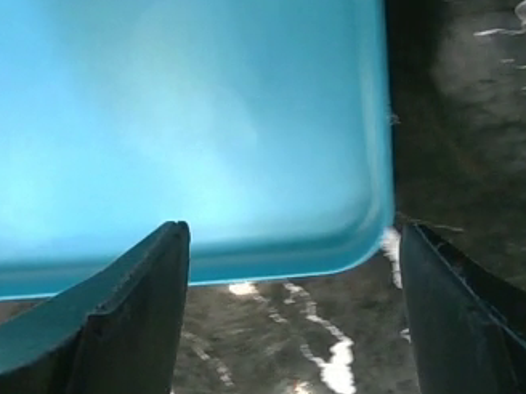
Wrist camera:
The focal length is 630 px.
Question: In the approach direction, what's the distance between the fingertips and the lid (millimeters)?
Answer: About 66 millimeters, forward only.

Question: Is the gripper pointing at the lid tightly enough, meaning within 27 millimeters? (Y/N)
Answer: N.

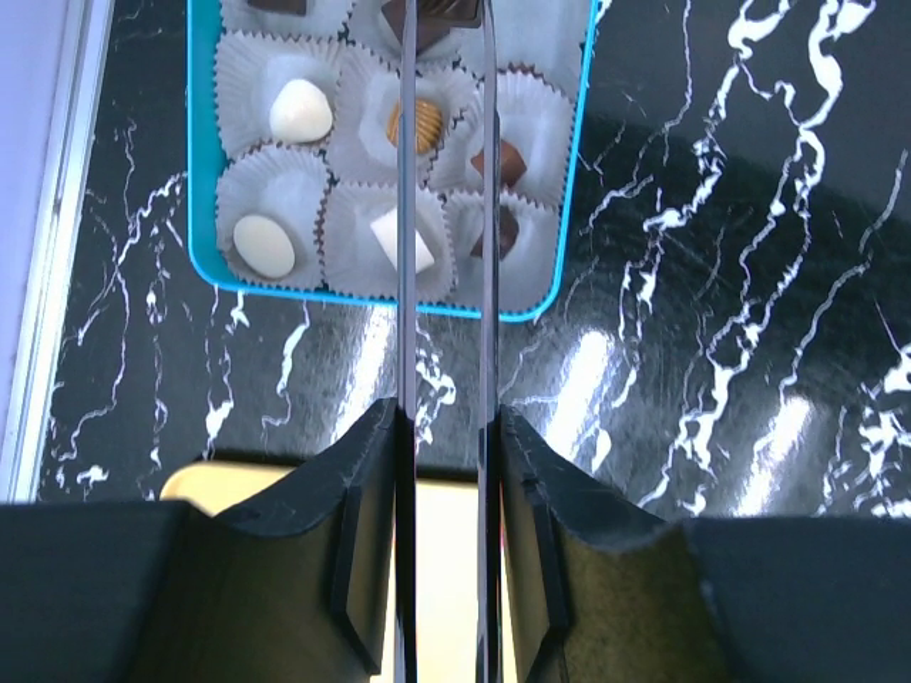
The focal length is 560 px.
Question: In the approach direction, what's the distance between the fingertips and the teal box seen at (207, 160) (millimeters)?
Answer: About 172 millimeters, forward only.

Question: Is the gripper pointing at the cream-white round chocolate seen at (302, 113) tightly enough, meaning within 35 millimeters? (Y/N)
Answer: N.

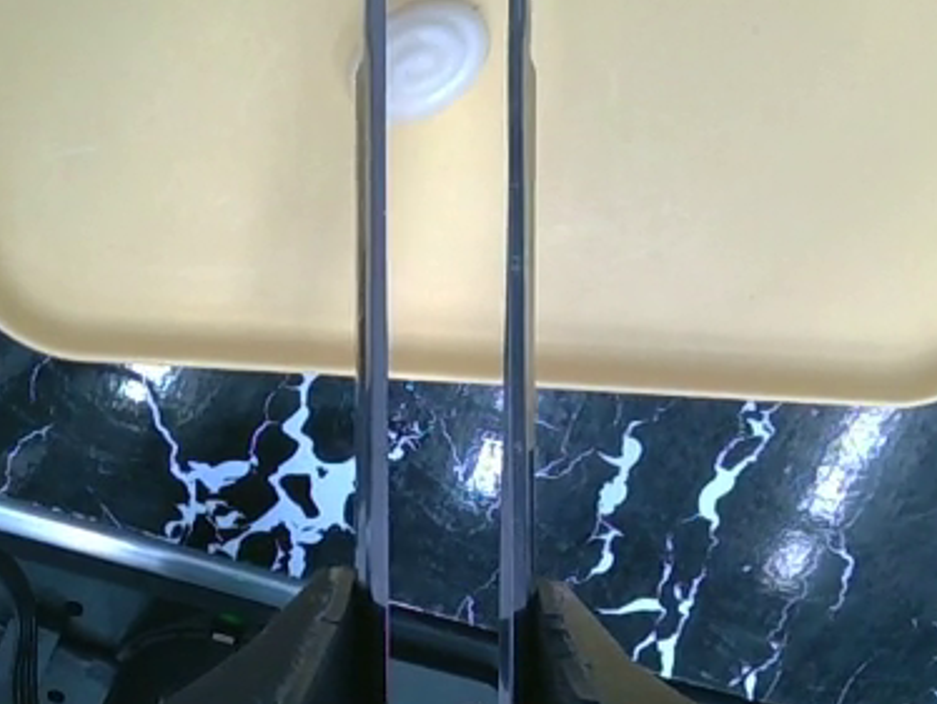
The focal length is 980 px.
Question: In the approach direction, what's the distance between the fingertips and the orange tray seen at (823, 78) (millimeters)?
Answer: About 166 millimeters, forward only.

